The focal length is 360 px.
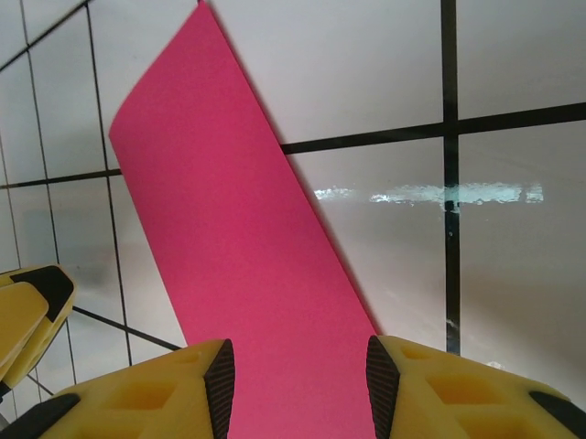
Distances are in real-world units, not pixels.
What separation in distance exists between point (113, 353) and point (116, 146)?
143 millimetres

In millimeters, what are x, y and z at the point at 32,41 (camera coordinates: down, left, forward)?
(-134, 191, 263)

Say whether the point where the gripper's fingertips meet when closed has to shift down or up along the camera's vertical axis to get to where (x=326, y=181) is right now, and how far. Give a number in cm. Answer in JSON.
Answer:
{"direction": "up", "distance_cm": 4.9}

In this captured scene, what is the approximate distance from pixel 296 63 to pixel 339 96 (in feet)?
0.073

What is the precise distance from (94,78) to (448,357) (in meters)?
0.237

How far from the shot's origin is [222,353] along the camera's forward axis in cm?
8.3

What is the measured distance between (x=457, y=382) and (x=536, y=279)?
0.137ft

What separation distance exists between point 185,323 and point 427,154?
14.7 cm

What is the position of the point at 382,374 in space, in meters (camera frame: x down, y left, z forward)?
(0.033, -0.020, 0.079)

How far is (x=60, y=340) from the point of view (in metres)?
0.311

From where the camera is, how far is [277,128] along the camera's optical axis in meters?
0.137

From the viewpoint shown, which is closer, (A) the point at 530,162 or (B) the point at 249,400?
(A) the point at 530,162

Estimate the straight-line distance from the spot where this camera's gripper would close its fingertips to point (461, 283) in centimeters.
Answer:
5.1

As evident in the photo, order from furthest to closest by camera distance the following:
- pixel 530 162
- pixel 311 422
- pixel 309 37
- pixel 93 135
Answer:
pixel 93 135 → pixel 311 422 → pixel 309 37 → pixel 530 162

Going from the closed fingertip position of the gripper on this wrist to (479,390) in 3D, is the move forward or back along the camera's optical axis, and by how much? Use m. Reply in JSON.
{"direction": "back", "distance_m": 0.026}

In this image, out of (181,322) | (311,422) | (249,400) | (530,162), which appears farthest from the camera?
(181,322)

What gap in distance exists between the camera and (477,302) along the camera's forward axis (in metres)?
0.102

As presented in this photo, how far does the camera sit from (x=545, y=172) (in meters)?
0.088

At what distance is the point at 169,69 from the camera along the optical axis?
0.558ft

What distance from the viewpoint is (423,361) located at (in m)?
0.074

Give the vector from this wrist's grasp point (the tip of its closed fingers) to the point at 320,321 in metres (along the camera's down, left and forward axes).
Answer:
(0.002, -0.008, 0.043)

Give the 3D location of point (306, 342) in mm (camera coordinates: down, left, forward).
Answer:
(47, -5, 141)

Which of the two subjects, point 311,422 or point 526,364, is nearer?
point 526,364

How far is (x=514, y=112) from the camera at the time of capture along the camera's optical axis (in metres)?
0.091

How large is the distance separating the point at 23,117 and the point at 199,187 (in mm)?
228

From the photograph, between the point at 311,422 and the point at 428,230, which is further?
the point at 311,422

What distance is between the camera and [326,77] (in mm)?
121
